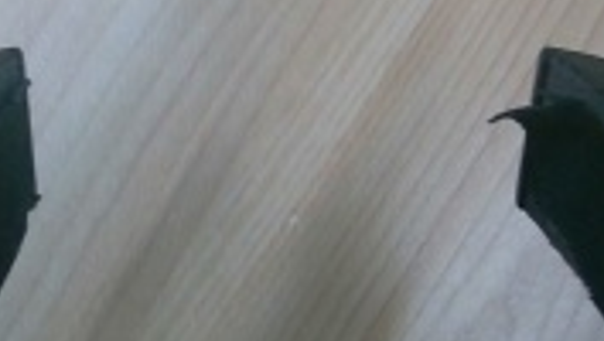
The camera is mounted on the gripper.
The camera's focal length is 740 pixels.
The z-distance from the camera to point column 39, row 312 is 0.125 m.
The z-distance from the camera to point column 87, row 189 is 0.132 m.
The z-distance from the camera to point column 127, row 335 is 0.126 m.
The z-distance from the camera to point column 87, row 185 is 0.132 m.
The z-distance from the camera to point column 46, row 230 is 0.129 m.
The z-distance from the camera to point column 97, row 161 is 0.133 m.
